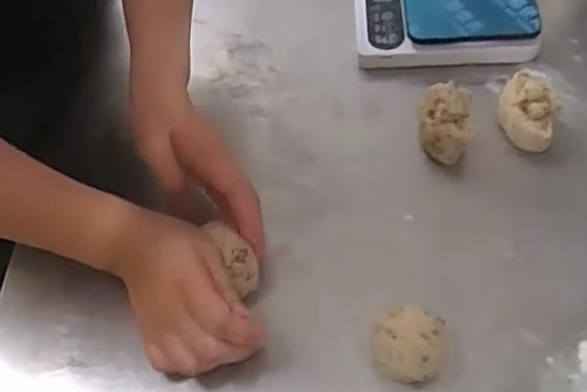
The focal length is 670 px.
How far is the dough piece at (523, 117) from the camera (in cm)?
58.5
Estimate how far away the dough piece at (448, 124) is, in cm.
57.8
